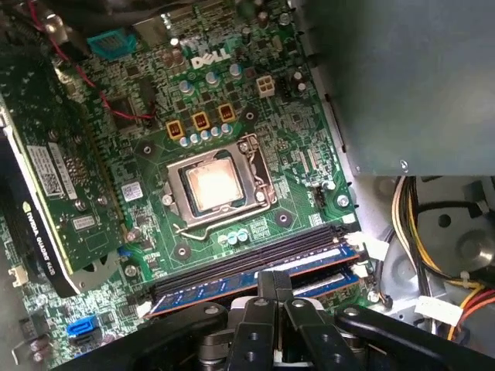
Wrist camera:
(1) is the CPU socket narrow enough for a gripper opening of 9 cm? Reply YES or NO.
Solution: YES
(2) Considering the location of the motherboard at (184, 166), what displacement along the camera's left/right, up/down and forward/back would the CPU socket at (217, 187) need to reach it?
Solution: 2.3 cm left, 1.4 cm up, 0.0 cm back
